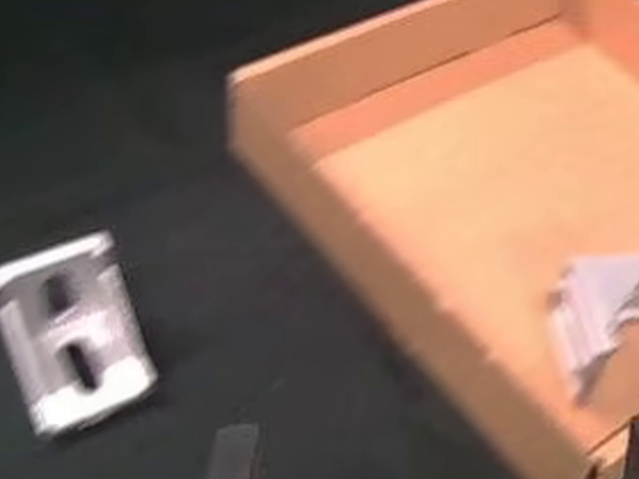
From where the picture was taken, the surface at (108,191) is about 14 inches away.
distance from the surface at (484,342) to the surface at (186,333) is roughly 4 inches
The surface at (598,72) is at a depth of 17 inches.
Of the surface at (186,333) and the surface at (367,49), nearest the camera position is the surface at (186,333).
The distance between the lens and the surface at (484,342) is 11 inches.
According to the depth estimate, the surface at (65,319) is 12 inches from the camera.
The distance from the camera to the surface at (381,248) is 12 inches.
